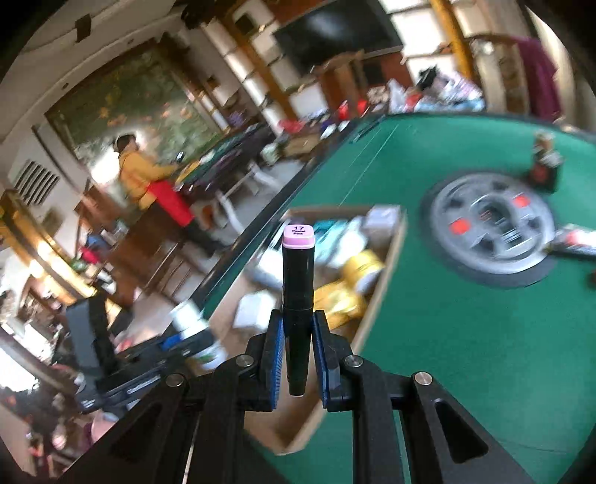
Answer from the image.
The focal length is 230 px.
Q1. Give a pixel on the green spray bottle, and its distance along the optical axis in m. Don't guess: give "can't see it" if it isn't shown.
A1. can't see it

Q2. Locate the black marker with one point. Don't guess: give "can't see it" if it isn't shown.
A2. (298, 298)

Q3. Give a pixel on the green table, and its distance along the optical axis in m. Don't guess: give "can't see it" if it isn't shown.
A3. (466, 335), 0.165 m

